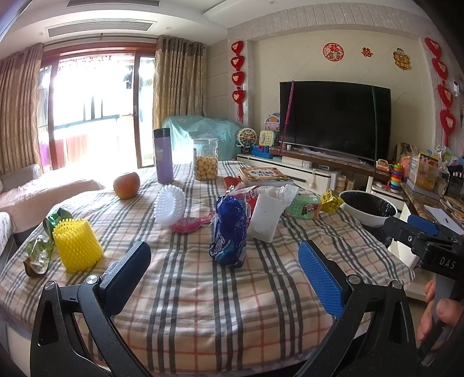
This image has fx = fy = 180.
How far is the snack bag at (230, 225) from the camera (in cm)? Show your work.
Actual size ≈ 10.3 cm
Edges: (225, 266), (235, 196)
Size in pixels = sqrt((235 - 225)^2 + (266 - 196)^2) = 71 px
Distance from the camera = focal length * actual size / size in pixels = 180 * 10.3 / 71 = 26.1 cm
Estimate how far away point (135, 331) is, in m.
0.141
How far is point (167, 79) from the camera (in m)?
2.220
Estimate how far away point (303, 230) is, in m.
0.333
